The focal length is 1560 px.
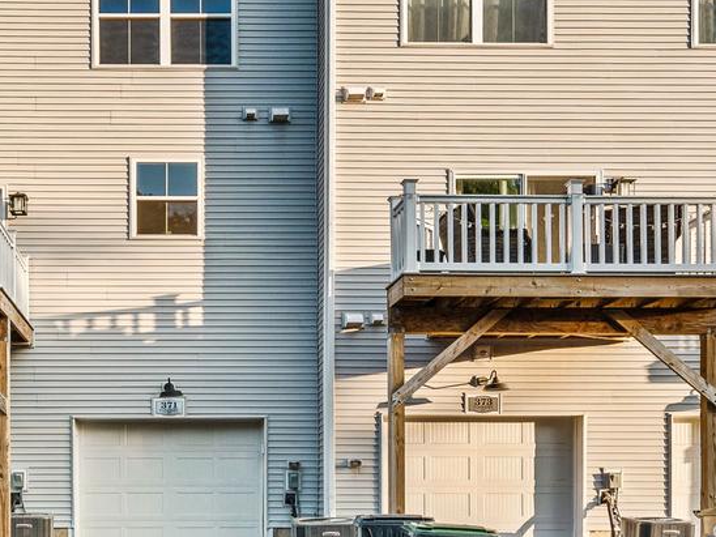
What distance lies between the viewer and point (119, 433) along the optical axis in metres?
19.4

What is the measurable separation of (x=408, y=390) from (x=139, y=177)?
4.60 metres

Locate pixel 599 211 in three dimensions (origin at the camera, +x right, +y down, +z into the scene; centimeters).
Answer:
(252, -62, 1679)

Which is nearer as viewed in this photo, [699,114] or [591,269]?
[591,269]

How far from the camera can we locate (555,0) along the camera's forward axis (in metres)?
19.4

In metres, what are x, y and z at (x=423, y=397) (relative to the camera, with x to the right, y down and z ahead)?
(0.78, 1.55, 19.16)

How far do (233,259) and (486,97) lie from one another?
370 centimetres

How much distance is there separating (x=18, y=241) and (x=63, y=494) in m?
3.16

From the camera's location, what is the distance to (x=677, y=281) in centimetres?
1663

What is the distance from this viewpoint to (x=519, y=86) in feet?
63.5

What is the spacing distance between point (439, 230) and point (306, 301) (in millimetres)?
3097

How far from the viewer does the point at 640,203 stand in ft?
55.3

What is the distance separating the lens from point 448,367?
19.4 metres

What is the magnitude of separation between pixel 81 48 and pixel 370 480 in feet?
20.9

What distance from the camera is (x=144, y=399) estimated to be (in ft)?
63.0

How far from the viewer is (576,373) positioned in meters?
19.5

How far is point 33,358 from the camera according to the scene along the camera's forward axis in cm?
1906

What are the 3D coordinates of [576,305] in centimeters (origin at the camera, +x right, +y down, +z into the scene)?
(233, 38, 1716)

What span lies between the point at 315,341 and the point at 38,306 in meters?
3.44
